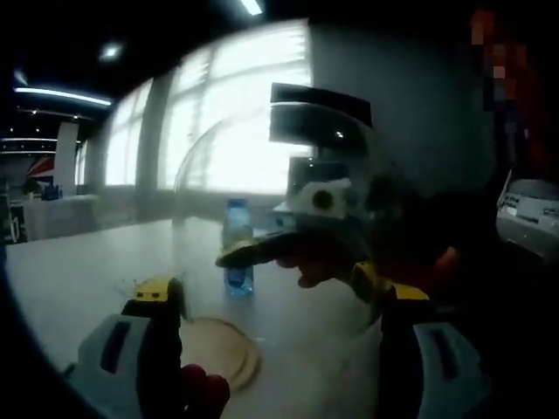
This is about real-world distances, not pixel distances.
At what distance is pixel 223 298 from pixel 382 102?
55.69 inches

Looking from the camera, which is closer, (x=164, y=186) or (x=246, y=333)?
(x=246, y=333)

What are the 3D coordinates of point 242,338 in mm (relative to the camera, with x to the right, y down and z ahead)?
(-67, 206, 227)

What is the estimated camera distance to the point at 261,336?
257 mm

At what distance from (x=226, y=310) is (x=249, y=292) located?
0.084m

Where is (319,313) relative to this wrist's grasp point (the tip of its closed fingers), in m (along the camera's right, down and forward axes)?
(0.070, 0.169, 0.199)

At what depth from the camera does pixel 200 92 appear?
1.532 metres

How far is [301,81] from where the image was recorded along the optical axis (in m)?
1.231

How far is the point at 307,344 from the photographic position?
23.9 cm

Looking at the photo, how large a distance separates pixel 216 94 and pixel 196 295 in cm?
175.6

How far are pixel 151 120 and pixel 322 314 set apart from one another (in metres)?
2.743

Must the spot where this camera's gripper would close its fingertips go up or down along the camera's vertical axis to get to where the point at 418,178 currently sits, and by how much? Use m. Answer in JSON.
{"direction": "up", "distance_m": 0.222}

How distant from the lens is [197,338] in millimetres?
203

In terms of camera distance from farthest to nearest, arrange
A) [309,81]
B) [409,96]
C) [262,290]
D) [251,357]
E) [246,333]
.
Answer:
[309,81] → [409,96] → [262,290] → [246,333] → [251,357]

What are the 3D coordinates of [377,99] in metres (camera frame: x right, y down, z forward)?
(0.656, -0.755, 1.045)

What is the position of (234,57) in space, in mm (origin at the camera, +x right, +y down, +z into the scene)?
(-524, -1517, 1400)

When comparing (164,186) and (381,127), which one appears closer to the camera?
(381,127)

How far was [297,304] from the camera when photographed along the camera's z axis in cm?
36.3

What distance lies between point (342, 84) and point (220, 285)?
1.444 meters

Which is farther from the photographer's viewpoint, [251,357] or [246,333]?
[246,333]

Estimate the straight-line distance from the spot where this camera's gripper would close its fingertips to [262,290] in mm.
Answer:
333

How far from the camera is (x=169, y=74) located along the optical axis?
170.7 centimetres

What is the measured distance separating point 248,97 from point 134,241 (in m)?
1.375

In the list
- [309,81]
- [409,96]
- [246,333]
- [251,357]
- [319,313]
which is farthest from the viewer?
[309,81]

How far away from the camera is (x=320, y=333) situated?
263mm

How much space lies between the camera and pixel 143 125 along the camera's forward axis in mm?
1866

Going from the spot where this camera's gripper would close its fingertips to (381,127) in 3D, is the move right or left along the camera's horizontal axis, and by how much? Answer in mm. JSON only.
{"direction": "right", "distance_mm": 648}
